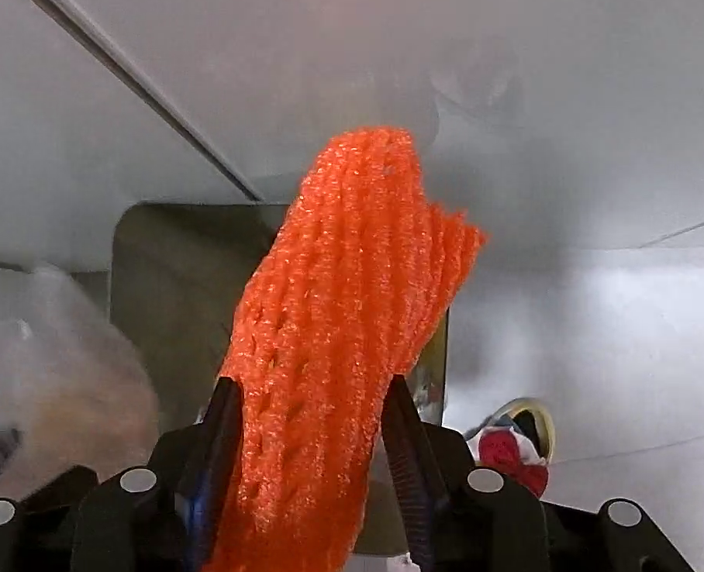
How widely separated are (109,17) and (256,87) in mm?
55

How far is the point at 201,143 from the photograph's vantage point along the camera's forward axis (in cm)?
18.5

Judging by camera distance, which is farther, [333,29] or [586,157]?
[586,157]

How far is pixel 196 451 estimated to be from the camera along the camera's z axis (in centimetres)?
8.3

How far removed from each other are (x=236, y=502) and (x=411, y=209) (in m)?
0.08

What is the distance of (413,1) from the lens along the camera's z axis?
0.10 metres

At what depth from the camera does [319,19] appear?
0.11 meters

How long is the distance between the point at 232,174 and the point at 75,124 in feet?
0.29

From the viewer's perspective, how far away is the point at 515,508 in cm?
7.0

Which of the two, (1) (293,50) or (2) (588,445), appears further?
(2) (588,445)

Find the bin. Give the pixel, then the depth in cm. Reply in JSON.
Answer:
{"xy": [167, 294], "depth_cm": 26.5}

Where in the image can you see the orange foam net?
(339, 371)

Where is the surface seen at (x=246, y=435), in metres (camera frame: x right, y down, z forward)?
(-0.022, 0.032, 0.096)

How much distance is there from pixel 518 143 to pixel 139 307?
0.22 meters

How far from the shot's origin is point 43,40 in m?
0.10

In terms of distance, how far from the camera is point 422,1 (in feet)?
0.32

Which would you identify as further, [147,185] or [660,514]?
[660,514]

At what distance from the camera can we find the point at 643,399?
1.829 feet

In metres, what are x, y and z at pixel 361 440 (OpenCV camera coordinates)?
(0.003, 0.034, 0.102)
